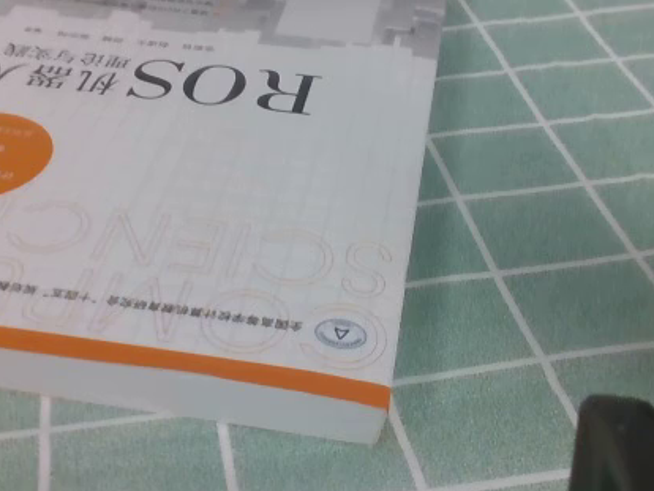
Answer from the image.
### Give me the range from the camera to the surface at (100,329).
Approx. 269 mm.

### Give me the range from the camera to the surface at (460,487).
Approx. 256 mm.

### Give me the range from the camera to the surface at (297,341).
Approx. 269 mm.

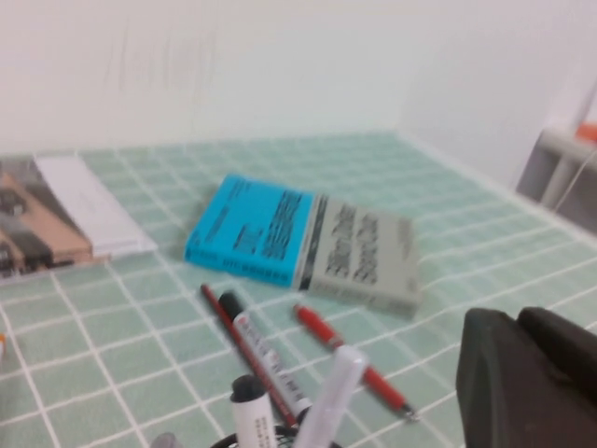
### Give me the range from the camera to the surface at (281,66).
Approx. 857 mm.

### Give me the range from the camera to the surface at (540,69).
Approx. 1199 mm.

### Give me the range from the camera to the surface at (565,53).
Approx. 1218 mm.

